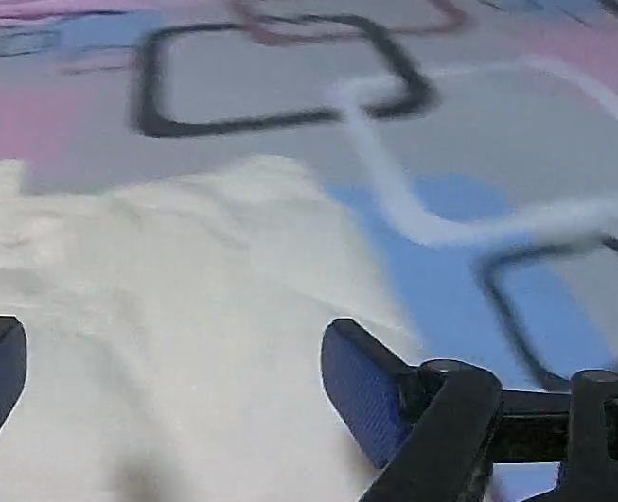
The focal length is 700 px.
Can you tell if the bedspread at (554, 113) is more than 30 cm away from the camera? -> Yes
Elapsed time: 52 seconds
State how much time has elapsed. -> The elapsed time is 52 seconds.
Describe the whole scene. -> A piece of pale cloth lies on a patterned fabric surface decorated with rounded rectangle outlines and patches of colour. Dark gripper parts reach in from the lower edges of the view.
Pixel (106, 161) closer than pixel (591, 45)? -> Yes
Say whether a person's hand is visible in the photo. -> No, none is visible.
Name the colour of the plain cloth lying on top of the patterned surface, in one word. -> Cream
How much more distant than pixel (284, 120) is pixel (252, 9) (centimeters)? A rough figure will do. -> That's about 22 cm.
